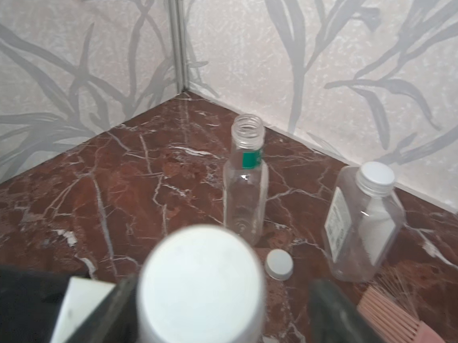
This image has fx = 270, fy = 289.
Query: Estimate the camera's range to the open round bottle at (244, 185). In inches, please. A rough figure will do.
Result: 14 inches
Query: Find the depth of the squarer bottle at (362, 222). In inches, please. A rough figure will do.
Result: 13 inches
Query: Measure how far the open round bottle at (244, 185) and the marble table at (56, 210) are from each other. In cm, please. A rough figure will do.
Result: 36 centimetres
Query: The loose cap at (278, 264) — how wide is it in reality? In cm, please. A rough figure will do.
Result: 4 centimetres
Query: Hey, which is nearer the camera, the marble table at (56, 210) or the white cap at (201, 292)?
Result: the white cap
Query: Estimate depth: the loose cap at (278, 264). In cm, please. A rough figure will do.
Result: 40 centimetres
